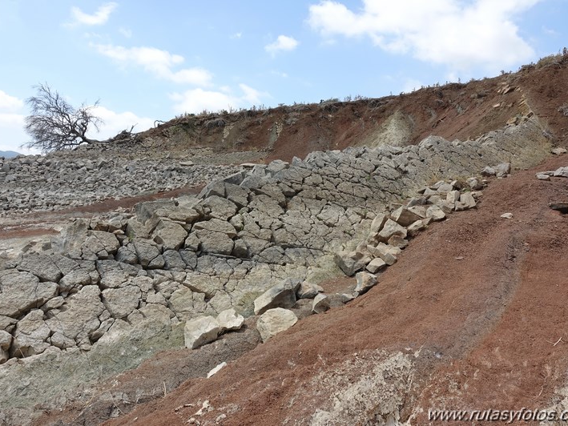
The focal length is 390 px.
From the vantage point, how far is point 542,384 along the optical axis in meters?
2.98

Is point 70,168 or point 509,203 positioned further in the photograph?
point 70,168

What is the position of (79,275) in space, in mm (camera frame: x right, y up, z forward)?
(-2794, -860, 5271)

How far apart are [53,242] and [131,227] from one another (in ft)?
3.67

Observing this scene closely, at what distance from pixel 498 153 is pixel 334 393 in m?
10.6

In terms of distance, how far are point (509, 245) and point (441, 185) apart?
3.36 meters

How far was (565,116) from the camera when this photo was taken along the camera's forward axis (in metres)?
14.1

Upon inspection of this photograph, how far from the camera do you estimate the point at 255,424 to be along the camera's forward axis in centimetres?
311

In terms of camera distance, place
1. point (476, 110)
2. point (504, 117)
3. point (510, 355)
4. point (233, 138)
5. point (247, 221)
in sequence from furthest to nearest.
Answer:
point (233, 138) > point (476, 110) > point (504, 117) > point (247, 221) > point (510, 355)

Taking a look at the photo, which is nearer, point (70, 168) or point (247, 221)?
point (247, 221)

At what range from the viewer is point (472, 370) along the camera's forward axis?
3241 mm

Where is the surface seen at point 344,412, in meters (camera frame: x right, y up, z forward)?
(0.48, -1.57, 3.05)

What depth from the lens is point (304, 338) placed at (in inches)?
169

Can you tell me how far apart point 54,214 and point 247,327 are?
11.7m

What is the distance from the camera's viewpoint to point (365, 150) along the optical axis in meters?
9.92

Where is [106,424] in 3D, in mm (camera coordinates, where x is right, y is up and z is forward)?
(-1736, -2077, 3782)

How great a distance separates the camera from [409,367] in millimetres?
3390

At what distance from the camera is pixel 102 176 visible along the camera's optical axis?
1851cm

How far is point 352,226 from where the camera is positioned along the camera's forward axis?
309 inches

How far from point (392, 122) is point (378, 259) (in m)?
20.9

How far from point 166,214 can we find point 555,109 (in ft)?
49.3

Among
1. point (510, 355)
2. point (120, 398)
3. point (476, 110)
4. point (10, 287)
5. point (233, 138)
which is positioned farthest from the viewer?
point (233, 138)
